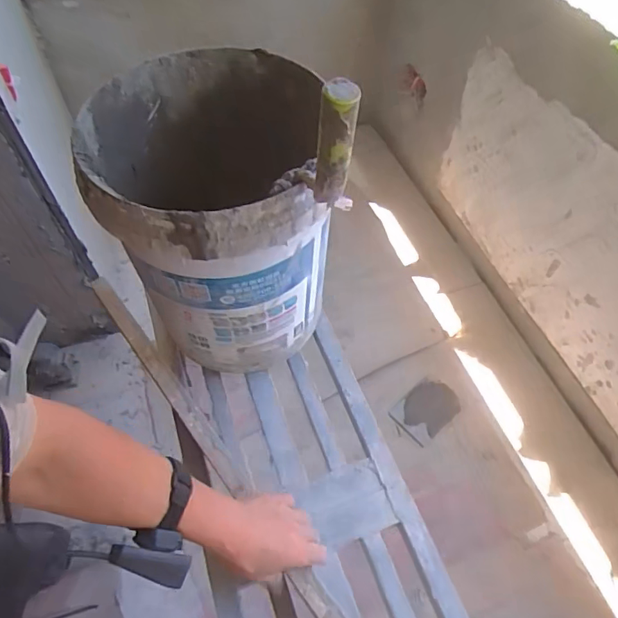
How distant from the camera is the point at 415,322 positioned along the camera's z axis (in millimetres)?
1559

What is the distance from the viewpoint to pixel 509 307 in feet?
4.98

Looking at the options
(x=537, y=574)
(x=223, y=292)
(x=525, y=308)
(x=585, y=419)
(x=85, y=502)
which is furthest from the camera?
(x=525, y=308)

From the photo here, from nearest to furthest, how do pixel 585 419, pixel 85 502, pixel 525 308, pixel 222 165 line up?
pixel 85 502 < pixel 222 165 < pixel 585 419 < pixel 525 308

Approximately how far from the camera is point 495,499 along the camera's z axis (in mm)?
1266

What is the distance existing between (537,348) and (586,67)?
2.656 feet

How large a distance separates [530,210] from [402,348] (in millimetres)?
529

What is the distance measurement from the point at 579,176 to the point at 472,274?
1.723 feet

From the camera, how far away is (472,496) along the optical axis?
50.32 inches

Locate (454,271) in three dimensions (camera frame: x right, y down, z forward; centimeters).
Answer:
(49.0, -12.6, 165.7)

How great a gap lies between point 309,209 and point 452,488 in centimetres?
103.9

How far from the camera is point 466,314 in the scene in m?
1.57

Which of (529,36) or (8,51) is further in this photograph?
(529,36)

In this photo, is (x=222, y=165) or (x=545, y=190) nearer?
(x=222, y=165)

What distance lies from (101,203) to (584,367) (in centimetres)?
126.6

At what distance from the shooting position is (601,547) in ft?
3.96

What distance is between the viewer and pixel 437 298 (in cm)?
158.0

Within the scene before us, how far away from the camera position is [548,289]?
138.1 centimetres

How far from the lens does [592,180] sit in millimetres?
1142

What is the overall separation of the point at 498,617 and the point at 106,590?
90.5 centimetres

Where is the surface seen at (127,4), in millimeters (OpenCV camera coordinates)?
(-508, -852, 1370)

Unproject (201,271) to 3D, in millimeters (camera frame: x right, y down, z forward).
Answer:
(-118, -41, 535)

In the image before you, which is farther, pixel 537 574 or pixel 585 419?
pixel 585 419
